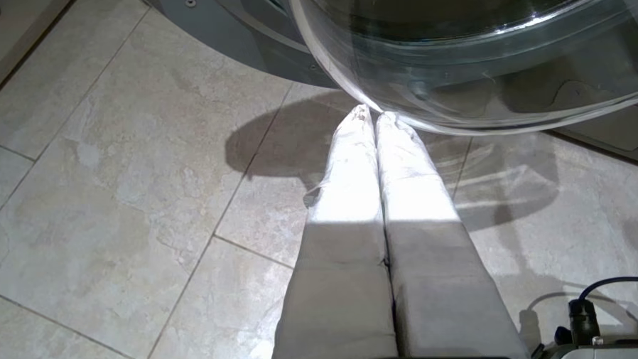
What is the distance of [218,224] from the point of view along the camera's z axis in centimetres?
80.7

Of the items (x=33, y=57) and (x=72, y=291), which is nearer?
(x=72, y=291)

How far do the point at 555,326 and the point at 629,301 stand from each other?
132 millimetres

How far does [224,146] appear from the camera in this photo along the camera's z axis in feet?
2.823

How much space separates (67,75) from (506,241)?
0.902 meters

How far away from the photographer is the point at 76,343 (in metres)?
0.752

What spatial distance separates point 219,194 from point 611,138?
27.04 inches

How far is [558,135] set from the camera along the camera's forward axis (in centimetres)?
83.1

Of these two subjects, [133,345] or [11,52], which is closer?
[133,345]

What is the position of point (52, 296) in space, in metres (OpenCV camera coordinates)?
(-0.441, 0.194, 0.781)

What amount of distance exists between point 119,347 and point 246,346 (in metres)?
0.204

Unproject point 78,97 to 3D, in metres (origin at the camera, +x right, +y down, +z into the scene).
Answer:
(-0.478, -0.165, 0.918)

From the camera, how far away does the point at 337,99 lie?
2.896 ft

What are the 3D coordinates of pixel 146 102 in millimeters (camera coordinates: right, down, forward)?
(-338, -153, 905)

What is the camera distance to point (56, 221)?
2.716 ft

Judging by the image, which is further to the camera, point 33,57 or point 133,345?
point 33,57

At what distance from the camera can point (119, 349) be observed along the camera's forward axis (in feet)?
2.443

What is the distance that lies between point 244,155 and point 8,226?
1.418ft

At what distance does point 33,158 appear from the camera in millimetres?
874

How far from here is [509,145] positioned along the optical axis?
832 mm

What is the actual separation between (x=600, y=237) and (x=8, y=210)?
1.038 metres
